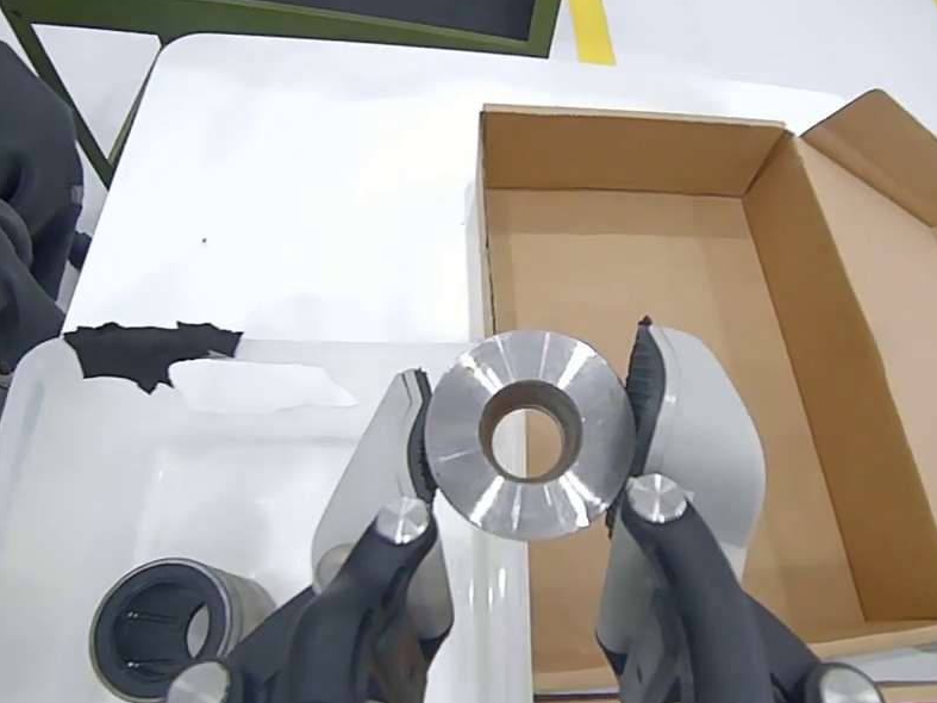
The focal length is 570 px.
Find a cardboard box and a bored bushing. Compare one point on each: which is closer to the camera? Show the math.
Cardboard box: at (642, 278), depth: about 38.8 cm
Bored bushing: at (485, 489), depth: about 11.0 cm
Compare the depths: 11.0 < 38.8
Closer: bored bushing
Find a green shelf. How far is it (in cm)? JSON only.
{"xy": [285, 18], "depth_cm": 66.0}
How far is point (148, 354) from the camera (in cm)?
22.7
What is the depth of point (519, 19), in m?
0.794
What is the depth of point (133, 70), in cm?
119.9
